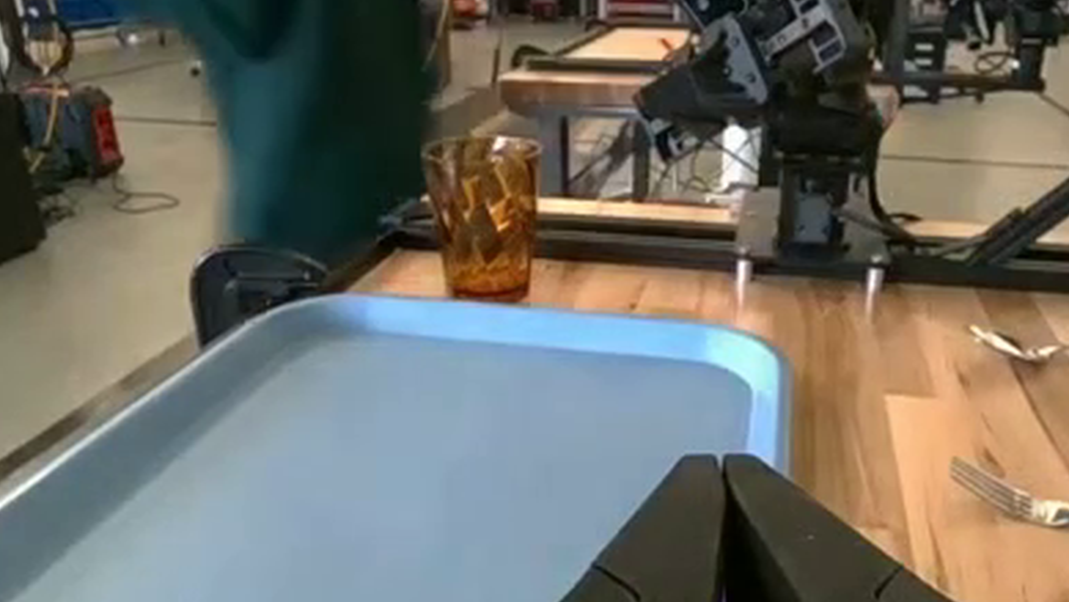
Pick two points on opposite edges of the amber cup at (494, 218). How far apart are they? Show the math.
Real size: about 7.6 cm
Edges: (435, 218), (534, 218)
Size in pixels = 534 - 435 = 99 px
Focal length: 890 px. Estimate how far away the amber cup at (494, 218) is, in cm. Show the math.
Depth = focal length * real size / size in pixels = 890 * 7.6 / 99 = 68.3 cm
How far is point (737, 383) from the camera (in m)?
0.568
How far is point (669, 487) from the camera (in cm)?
9.4
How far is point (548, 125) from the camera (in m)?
1.811
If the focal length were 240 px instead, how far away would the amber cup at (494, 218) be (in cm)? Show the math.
Depth = focal length * real size / size in pixels = 240 * 7.6 / 99 = 18.4 cm
